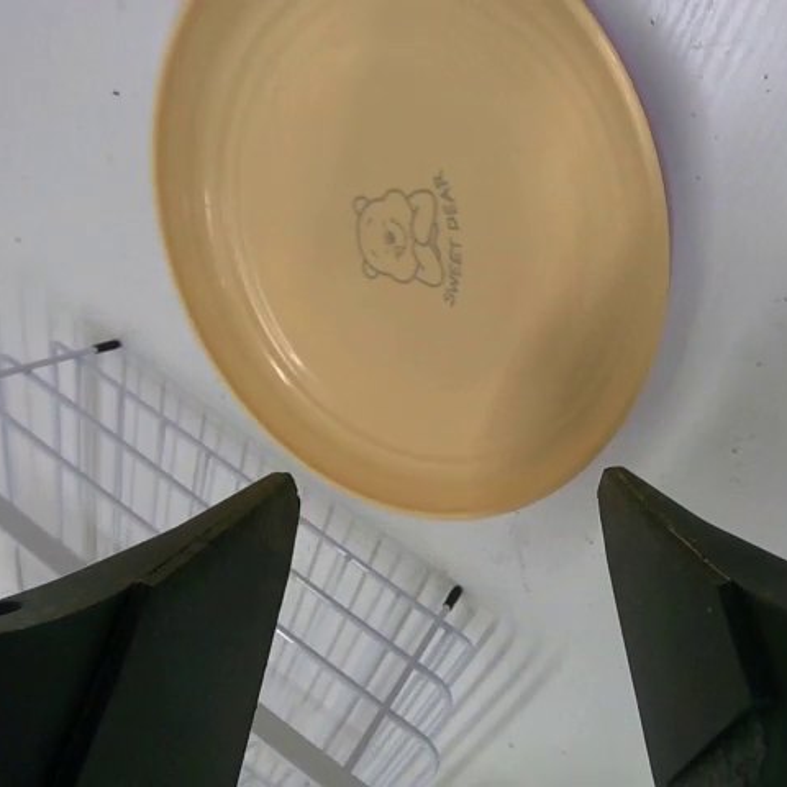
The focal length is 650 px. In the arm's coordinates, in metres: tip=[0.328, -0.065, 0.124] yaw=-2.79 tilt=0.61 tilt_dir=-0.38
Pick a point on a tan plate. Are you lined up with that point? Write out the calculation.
Tan plate: at (410, 192)
Spot straight below the gripper: (577, 346)
Gap right in the image ≈ -0.062 m
Gap up in the image ≈ 0.046 m
Image right, in the arm's axes = (cos(yaw), sin(yaw)) = (cos(-2.79), sin(-2.79)) = (-0.939, -0.344)
Image up, in the arm's axes = (-sin(yaw), cos(yaw)) = (0.344, -0.939)
Move = gap right × image right + gap up × image up = -0.062 × (-0.939, -0.344) + 0.046 × (0.344, -0.939) = (0.074, -0.022) m
Goal = tip + move = (0.328, -0.065) + (0.074, -0.022) = (0.402, -0.087) m
Distance to move = √(0.074² + (-0.022)²) = 0.077 m
Lined up (within 0.02 m)? 0.077 ≥ 0.02, so no
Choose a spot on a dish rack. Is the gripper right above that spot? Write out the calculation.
Dish rack: at (86, 454)
Spot straight below the gripper: (577, 346)
Gap right in the image ≈ -0.340 m
Gap up in the image ≈ -0.143 m
Image right, in the arm's axes = (cos(yaw), sin(yaw)) = (cos(-2.79), sin(-2.79)) = (-0.939, -0.344)
Image up, in the arm's axes = (-sin(yaw), cos(yaw)) = (0.344, -0.939)
Move = gap right × image right + gap up × image up = -0.340 × (-0.939, -0.344) + (-0.143) × (0.344, -0.939) = (0.270, 0.251) m
Goal = tip + move = (0.328, -0.065) + (0.270, 0.251) = (0.598, 0.186) m
Distance to move = √(0.270² + 0.251²) = 0.369 m
Lined up (within 0.02 m)? 0.369 ≥ 0.02, so no
